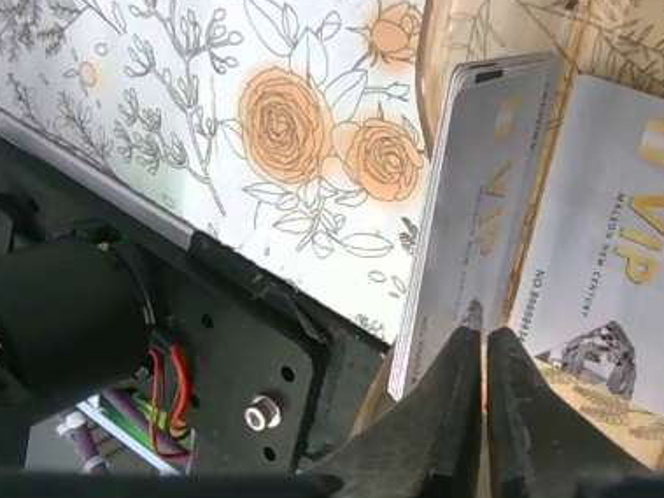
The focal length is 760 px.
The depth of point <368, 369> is 27.2 cm.
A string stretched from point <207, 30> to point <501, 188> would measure 13.3 cm.
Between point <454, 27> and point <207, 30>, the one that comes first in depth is point <454, 27>.
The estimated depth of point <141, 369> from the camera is 32.1 cm.
